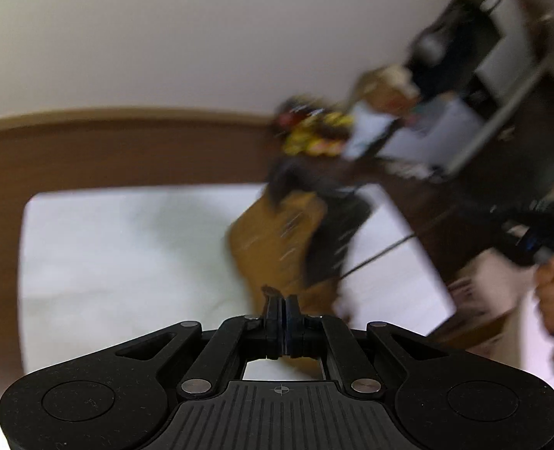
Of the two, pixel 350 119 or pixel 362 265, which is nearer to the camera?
pixel 362 265

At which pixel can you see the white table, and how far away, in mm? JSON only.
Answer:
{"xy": [107, 255], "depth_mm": 343}

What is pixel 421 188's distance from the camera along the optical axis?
2672mm

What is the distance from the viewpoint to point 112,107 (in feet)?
4.551

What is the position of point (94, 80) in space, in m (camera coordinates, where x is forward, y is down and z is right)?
(1.192, -0.788, -0.984)

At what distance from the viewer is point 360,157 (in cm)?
240.3

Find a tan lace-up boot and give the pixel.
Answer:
(276,244)

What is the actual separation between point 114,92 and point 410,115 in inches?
88.31

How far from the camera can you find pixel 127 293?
0.328 meters

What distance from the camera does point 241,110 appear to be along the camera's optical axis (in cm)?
184.5

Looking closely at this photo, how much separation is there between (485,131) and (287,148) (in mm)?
2715

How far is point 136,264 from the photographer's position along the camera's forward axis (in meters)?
0.357

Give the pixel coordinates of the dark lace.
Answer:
(267, 288)

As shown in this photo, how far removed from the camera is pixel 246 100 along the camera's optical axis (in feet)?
5.863

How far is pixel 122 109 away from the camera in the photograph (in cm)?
143.3

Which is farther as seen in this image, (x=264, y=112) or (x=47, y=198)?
(x=264, y=112)

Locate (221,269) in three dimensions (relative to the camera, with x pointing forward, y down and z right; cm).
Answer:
(41.4, 6.4, -8.1)

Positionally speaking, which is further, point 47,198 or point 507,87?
point 507,87

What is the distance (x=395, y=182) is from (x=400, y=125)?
52.2 centimetres

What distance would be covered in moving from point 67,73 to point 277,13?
1187mm
